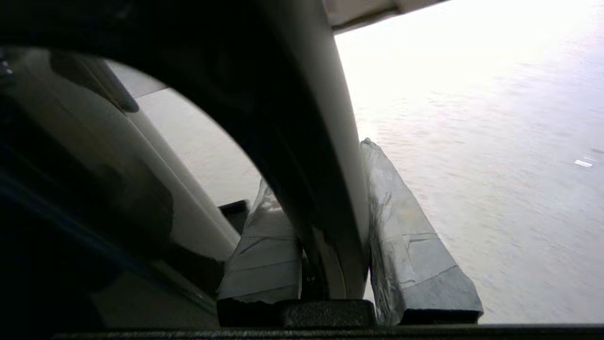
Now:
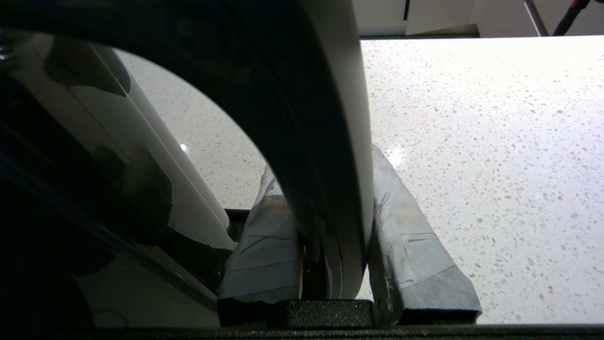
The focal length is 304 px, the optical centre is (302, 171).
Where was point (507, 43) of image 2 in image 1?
[368, 33]
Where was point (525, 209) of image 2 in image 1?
[392, 151]
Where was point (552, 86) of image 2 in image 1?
[401, 57]
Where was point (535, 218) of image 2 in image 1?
[399, 155]
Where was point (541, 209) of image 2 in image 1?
[402, 148]
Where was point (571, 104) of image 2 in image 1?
[415, 66]
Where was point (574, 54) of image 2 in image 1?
[413, 28]
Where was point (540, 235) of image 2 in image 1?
[403, 165]
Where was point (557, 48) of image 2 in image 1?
[402, 27]
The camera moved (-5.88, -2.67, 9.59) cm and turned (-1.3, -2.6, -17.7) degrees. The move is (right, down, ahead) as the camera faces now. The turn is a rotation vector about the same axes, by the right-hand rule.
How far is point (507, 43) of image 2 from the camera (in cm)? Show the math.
Same point in image 1: (368, 33)
Lens distortion: small
Corrected for the turn = (368, 33) rotated by (1.3, 2.6, 17.7) degrees = (424, 52)
Shift in x = 424 - 507 = -83 px
Pixels from centre = 424 - 302 = 122 px
Depth = (focal length * move right - pixels from centre * move ahead) / shift = (304 * (-5.88) - 122 * 9.59) / (-83) = (-1787.52 - 1169.98) / (-83) = -2957.5 / (-83) = 35.6 cm
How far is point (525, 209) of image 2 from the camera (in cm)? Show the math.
Same point in image 1: (392, 151)
Lens distortion: small
Corrected for the turn = (392, 151) rotated by (1.3, 2.6, 17.7) degrees = (410, 175)
Shift in x = 410 - 525 = -115 px
Pixels from centre = 410 - 302 = 108 px
Depth = (focal length * move right - pixels from centre * move ahead) / shift = (304 * (-5.88) - 108 * 9.59) / (-115) = (-1787.52 - 1035.72) / (-115) = -2823.24 / (-115) = 24.5 cm
